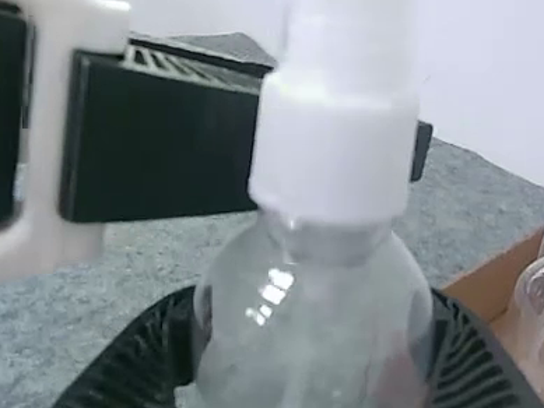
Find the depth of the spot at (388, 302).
The depth of the spot at (388, 302) is 10.1cm.
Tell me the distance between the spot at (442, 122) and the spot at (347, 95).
The vector from the spot at (442, 122) to the spot at (347, 95) has a length of 51.7cm.
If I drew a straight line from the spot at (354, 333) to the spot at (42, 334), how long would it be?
The spot at (354, 333) and the spot at (42, 334) sit about 27.9cm from each other.
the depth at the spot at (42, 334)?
The range from the camera to the spot at (42, 334) is 34.3cm.
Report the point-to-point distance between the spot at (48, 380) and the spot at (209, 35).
Measured point to point, the spot at (48, 380) and the spot at (209, 35) are 52.2cm apart.
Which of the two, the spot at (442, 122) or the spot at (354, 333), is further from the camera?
Of the spot at (442, 122) and the spot at (354, 333), the one sitting further away is the spot at (442, 122).
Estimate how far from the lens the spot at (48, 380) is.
The z-distance from the camera to the spot at (48, 380) is 31.9cm.
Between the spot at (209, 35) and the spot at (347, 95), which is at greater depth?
Of the spot at (209, 35) and the spot at (347, 95), the one with the larger depth is the spot at (209, 35).
